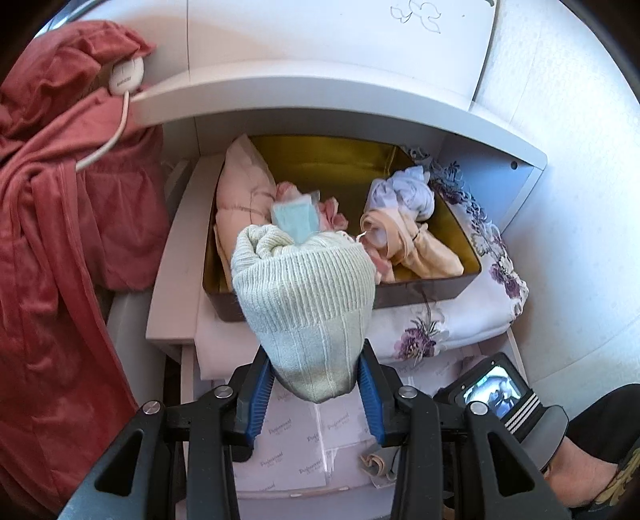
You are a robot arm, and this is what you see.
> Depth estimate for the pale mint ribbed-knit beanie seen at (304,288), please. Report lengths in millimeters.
The pale mint ribbed-knit beanie seen at (304,288) sits about 83 millimeters away.
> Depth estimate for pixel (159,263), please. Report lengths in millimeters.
Pixel (159,263) sits about 271 millimeters away.
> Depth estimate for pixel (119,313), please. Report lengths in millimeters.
Pixel (119,313) sits about 201 millimeters away.
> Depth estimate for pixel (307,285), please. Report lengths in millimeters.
Pixel (307,285) sits about 83 millimeters away.
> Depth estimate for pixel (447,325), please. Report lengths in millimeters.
Pixel (447,325) sits about 240 millimeters away.
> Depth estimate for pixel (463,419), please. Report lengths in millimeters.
Pixel (463,419) sits about 62 millimeters away.
